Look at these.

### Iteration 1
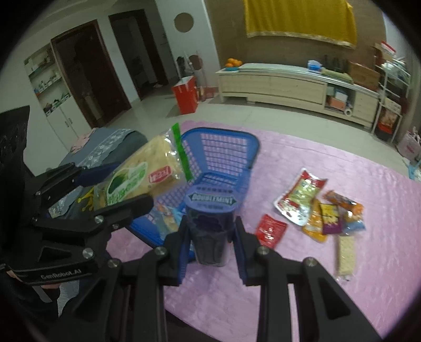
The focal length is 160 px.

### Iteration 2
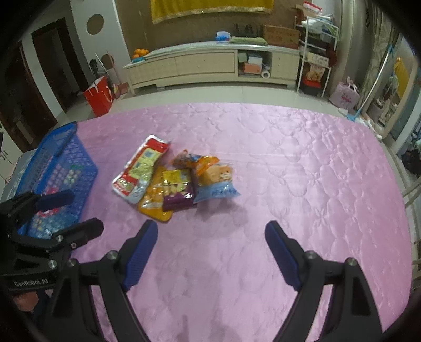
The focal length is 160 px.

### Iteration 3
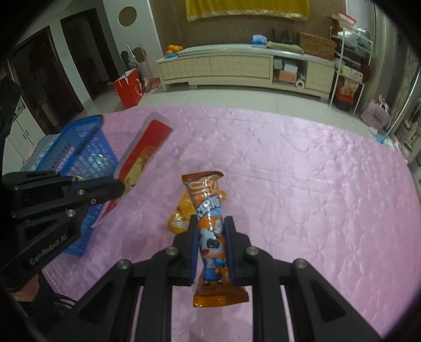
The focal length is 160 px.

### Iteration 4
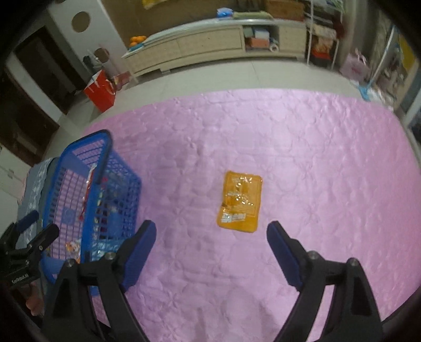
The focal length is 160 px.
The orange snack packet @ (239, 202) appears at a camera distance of 23.1 centimeters.
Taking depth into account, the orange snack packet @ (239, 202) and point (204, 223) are 6.0 centimeters apart.
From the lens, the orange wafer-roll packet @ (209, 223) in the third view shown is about 10.2 centimeters away.
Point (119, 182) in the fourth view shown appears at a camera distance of 23.3 centimeters.
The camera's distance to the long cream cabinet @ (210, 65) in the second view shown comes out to 118.4 centimeters.
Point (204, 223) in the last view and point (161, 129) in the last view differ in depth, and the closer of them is point (204, 223) in the last view.
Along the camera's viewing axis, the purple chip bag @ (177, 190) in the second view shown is 24.4 centimeters out.
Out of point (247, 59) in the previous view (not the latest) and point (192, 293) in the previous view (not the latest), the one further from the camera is point (247, 59) in the previous view (not the latest).
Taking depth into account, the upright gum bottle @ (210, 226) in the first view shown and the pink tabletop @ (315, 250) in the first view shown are 27.9 centimeters apart.
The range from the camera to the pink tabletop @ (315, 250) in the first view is 24.2 centimeters.
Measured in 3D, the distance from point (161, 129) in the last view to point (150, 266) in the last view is 27.8 centimeters.
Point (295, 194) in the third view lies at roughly 23.3 centimeters from the camera.
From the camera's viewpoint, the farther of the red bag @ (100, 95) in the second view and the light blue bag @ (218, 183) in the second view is the red bag.
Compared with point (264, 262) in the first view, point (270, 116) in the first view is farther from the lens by 125.9 centimeters.
